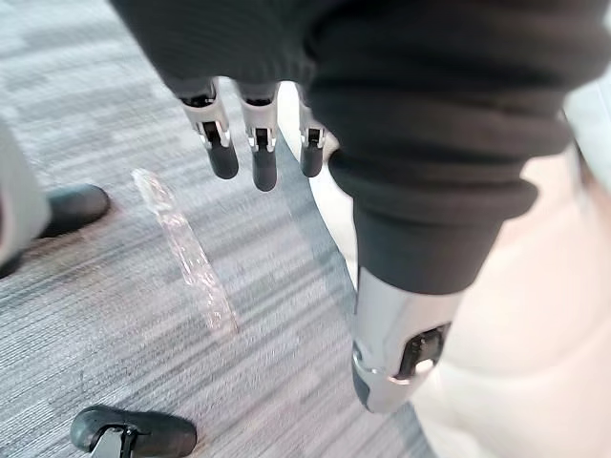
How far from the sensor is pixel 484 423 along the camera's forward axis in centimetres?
46.5

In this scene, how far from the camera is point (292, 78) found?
0.065m

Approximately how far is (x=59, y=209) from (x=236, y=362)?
38.7 cm

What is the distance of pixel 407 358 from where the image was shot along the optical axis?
80 mm

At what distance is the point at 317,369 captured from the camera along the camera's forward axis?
0.615 meters

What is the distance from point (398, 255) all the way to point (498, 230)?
0.021 meters

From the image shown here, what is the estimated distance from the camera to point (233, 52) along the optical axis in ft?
0.210

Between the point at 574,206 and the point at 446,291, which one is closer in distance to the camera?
the point at 446,291

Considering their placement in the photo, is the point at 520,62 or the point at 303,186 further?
the point at 303,186

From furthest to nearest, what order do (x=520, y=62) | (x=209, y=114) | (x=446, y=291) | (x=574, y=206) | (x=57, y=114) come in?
(x=57, y=114) → (x=574, y=206) → (x=209, y=114) → (x=446, y=291) → (x=520, y=62)

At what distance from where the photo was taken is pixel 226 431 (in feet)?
1.733

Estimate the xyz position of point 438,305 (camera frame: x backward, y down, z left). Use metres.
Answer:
(-0.067, 0.016, -0.029)

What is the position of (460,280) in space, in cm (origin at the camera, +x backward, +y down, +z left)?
(-6.4, 0.9, -3.3)

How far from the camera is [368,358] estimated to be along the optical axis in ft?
0.278

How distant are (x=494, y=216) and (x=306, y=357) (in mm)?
607

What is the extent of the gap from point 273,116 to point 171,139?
0.482m

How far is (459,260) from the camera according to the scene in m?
0.062

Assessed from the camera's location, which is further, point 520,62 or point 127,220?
point 127,220

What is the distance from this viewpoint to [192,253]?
0.542m

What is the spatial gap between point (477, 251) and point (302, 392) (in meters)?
0.620

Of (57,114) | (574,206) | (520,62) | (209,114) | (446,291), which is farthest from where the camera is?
(57,114)

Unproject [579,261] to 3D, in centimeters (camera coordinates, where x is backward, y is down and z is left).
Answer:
(-36.0, 2.9, -33.1)

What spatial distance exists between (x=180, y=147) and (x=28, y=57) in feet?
0.867
